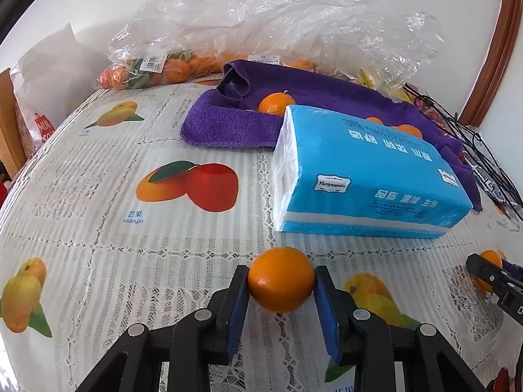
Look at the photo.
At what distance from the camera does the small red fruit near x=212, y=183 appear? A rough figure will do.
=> 0.17 metres
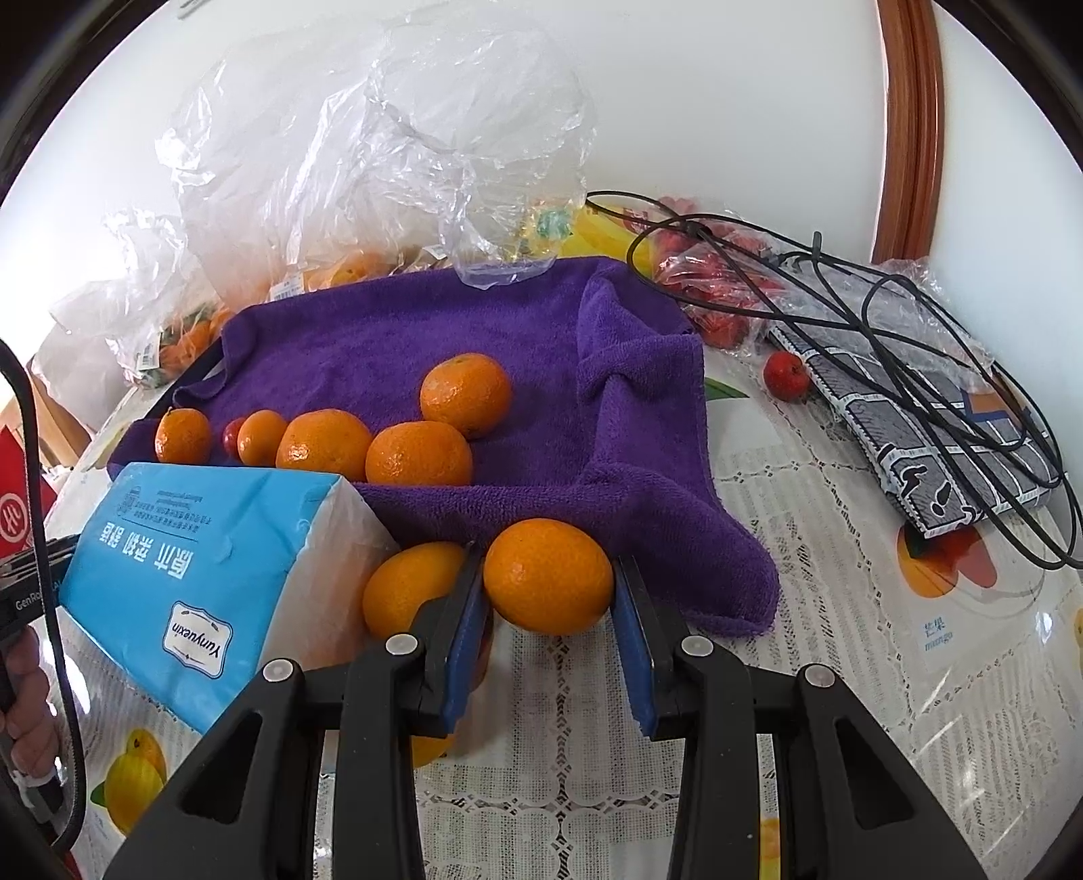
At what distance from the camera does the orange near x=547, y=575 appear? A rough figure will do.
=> 0.10 metres
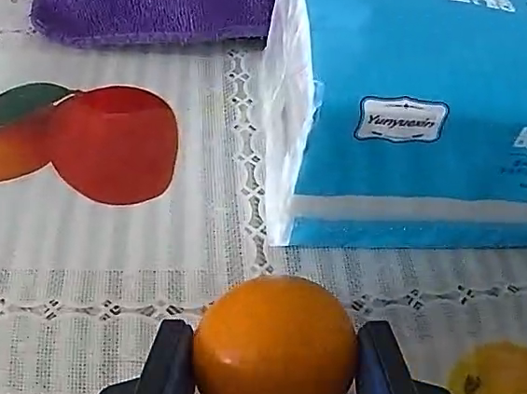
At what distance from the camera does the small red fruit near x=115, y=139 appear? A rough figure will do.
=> 0.17 metres
